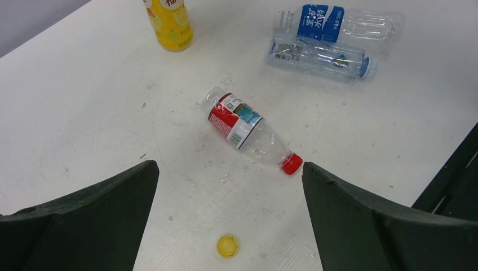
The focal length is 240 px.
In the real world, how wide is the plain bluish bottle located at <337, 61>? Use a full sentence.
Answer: For the plain bluish bottle located at <337, 61>, the width is 5 cm.
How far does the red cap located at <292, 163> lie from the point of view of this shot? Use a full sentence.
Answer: The range from the camera to the red cap located at <292, 163> is 36 cm.
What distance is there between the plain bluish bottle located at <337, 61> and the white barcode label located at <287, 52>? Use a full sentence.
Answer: The Euclidean distance from the plain bluish bottle located at <337, 61> to the white barcode label located at <287, 52> measures 9 cm.
